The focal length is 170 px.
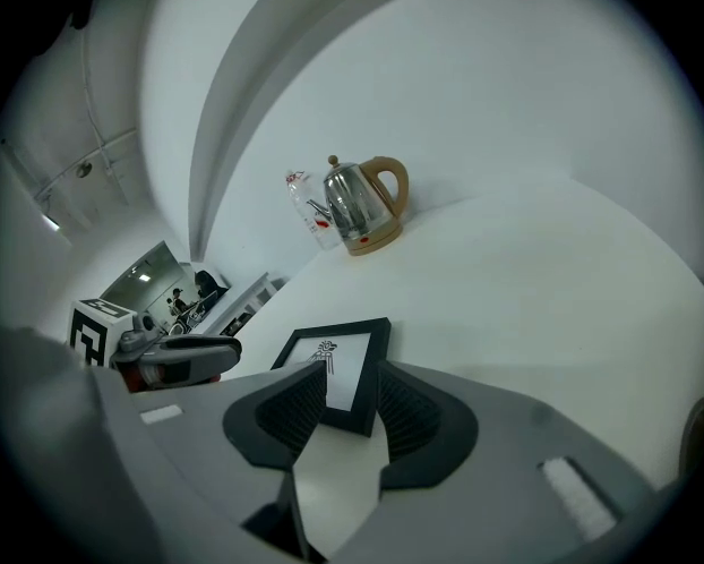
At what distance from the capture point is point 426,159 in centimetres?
35.1

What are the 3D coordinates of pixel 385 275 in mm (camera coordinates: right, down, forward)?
(56, -10, 280)

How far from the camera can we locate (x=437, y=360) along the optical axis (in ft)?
0.424

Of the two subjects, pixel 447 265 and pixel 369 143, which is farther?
pixel 369 143

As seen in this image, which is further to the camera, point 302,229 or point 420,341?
point 302,229

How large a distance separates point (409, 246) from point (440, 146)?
0.273 m

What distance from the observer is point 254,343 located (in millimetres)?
324

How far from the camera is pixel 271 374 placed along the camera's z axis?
81 mm

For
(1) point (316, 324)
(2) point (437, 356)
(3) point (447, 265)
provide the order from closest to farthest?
(2) point (437, 356), (3) point (447, 265), (1) point (316, 324)

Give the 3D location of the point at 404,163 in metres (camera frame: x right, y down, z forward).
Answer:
(0.137, -0.311, 0.383)

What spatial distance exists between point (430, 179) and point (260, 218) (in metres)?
0.837

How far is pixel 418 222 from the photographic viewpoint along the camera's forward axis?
0.393m

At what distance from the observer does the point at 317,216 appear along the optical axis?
533mm

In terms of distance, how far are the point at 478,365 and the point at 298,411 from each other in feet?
0.425

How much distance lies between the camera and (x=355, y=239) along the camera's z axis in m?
0.383

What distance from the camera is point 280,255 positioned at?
97.9 centimetres

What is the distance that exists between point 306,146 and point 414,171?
36.3 cm

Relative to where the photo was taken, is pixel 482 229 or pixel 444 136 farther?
pixel 444 136

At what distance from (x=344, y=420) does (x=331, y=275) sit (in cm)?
31.5

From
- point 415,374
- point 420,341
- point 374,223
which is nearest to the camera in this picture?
point 415,374

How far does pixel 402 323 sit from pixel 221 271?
2.687m

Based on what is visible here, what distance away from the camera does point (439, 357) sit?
13.0 cm

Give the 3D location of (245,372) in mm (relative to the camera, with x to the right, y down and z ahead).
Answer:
(-191, 161, 257)
